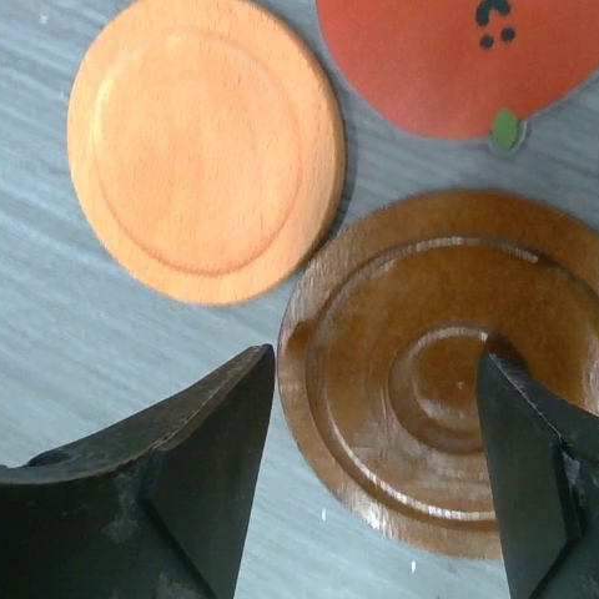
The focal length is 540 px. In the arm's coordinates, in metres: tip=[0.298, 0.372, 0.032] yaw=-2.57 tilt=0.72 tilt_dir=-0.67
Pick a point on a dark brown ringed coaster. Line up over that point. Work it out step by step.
Dark brown ringed coaster: pixel (464, 267)
Spot straight below the gripper: (378, 354)
Offset right in the image ~ 0.025 m
Offset up in the image ~ 0.027 m
Image right, in the arm's axes = (cos(yaw), sin(yaw)) = (cos(-2.57), sin(-2.57)) = (-0.841, -0.541)
Image up, in the arm's axes = (-sin(yaw), cos(yaw)) = (0.541, -0.841)
Move = offset right * image right + offset up * image up = 0.025 * (-0.841, -0.541) + 0.027 * (0.541, -0.841) = (-0.006, -0.036) m
Target = tip + move = (0.298, 0.372) + (-0.006, -0.036) = (0.292, 0.336) m
Distance to move = sqrt((-0.006)**2 + (-0.036)**2) = 0.036 m
Lined up before the move (within 0.02 m)? 0.036 >= 0.02, so no
